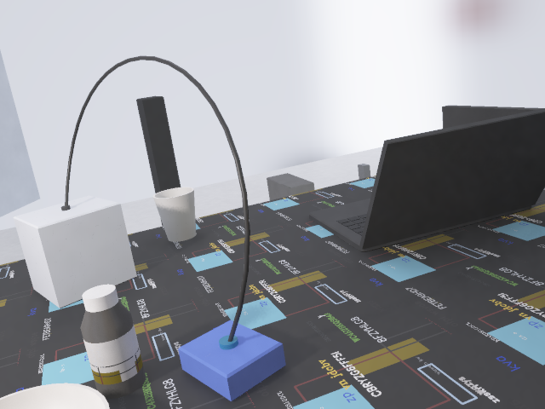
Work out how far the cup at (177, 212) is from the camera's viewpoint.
86.3 cm, roughly.
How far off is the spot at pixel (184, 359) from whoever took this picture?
48.3 cm or so.
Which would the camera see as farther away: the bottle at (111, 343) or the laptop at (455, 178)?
Farther: the laptop
